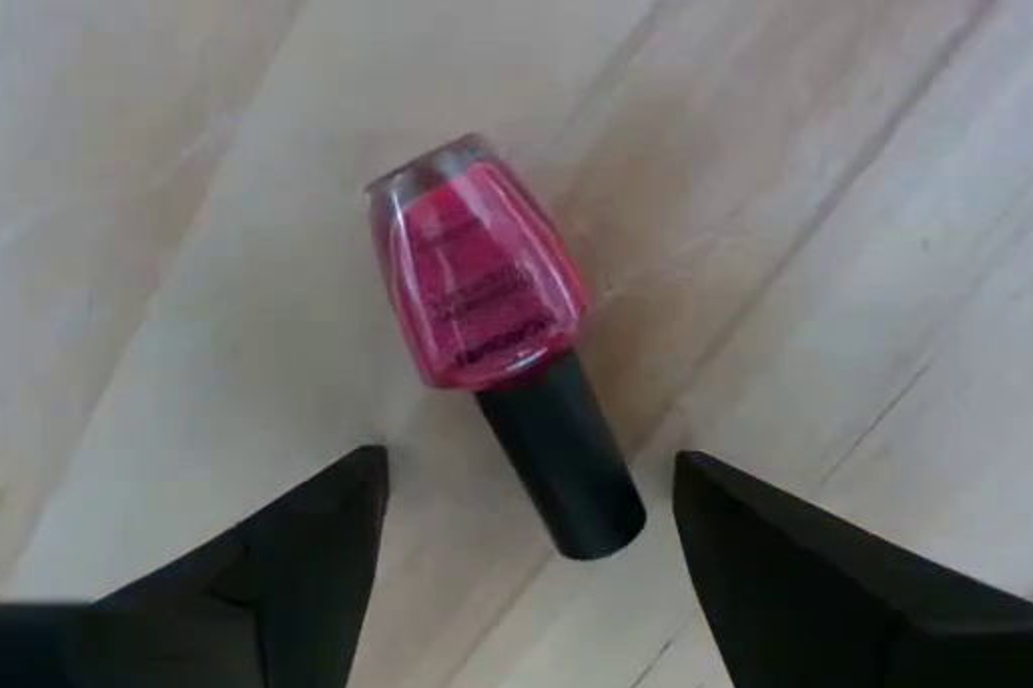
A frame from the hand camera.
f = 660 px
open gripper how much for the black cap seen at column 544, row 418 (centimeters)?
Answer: 1.4 cm
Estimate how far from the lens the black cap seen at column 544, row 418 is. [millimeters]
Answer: 84 mm
